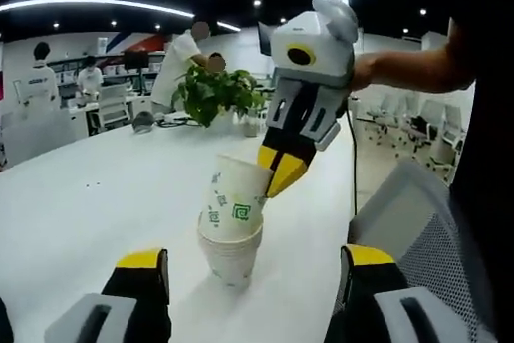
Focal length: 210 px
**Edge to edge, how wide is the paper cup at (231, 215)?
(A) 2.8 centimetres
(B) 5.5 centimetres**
(B) 5.5 centimetres

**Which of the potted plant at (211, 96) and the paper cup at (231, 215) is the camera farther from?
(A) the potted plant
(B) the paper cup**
(A) the potted plant

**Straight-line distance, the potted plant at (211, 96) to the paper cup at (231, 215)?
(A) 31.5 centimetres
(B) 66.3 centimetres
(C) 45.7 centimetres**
(B) 66.3 centimetres

